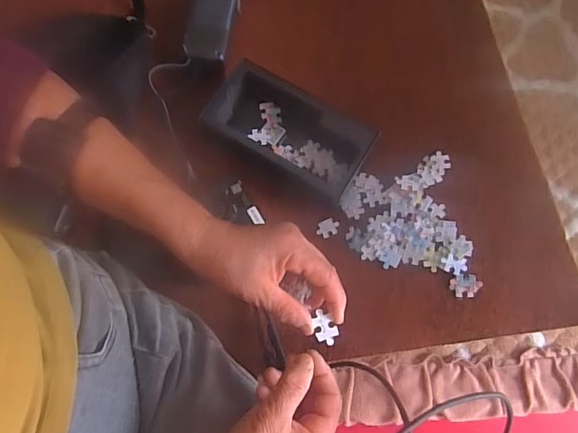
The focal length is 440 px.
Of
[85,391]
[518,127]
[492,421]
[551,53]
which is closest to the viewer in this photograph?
[85,391]

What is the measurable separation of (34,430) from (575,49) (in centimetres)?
70.6

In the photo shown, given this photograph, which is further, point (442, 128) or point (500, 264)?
point (442, 128)

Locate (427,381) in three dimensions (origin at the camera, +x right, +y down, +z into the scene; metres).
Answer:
(0.139, 0.166, 0.444)

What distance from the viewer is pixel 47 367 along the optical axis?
29.1 centimetres

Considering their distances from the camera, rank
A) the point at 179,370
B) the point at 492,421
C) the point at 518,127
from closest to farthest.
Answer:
the point at 179,370 → the point at 492,421 → the point at 518,127

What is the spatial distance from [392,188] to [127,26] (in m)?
0.39

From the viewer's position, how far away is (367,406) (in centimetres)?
43.8

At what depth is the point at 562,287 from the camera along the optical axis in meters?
0.43

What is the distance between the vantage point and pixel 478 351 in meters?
0.45

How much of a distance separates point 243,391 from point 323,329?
0.347ft

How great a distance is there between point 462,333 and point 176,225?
0.30 meters

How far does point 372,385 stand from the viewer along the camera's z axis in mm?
445

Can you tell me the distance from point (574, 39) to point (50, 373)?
69.4cm

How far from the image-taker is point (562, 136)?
1.770 feet

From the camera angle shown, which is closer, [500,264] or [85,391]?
[85,391]

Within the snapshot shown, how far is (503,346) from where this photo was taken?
1.493ft

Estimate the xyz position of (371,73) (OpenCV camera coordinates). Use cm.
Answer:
(10.9, -19.0, 58.7)

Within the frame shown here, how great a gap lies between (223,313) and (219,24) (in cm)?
35.2

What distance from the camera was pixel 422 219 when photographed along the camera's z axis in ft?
1.59

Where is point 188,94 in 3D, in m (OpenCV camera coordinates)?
(-0.118, -0.145, 0.521)

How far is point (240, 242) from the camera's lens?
1.152 feet

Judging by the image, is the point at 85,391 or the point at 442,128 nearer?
the point at 85,391
